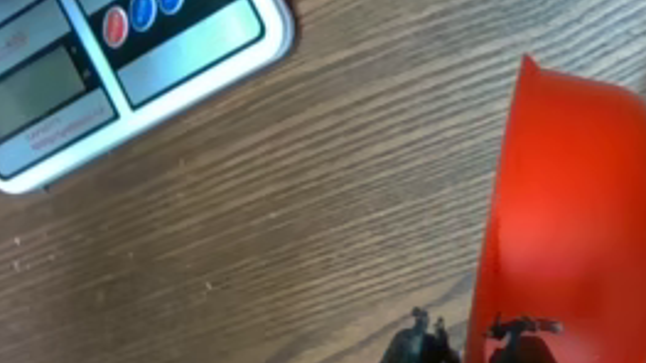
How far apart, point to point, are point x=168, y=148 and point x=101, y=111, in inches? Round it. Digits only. 1
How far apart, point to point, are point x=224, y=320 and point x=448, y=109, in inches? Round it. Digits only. 5
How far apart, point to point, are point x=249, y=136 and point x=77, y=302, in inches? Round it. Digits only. 4
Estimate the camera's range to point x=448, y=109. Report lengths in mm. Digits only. 283
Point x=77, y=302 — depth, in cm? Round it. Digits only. 38
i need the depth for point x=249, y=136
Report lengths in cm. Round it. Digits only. 32
